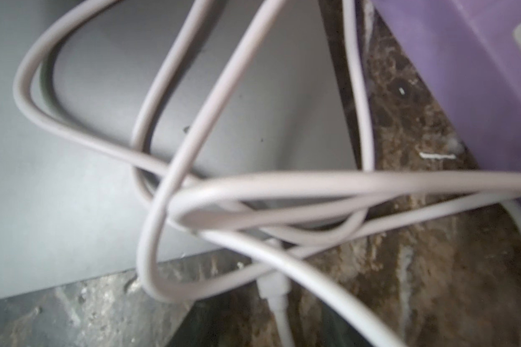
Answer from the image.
In its own frame, the gripper should go toward the purple power strip at (498,37) by 0.060 m to the right and 0.078 m up.
The forward distance from the fingertips along the approach axis to the purple power strip at (498,37) is 0.015 m.
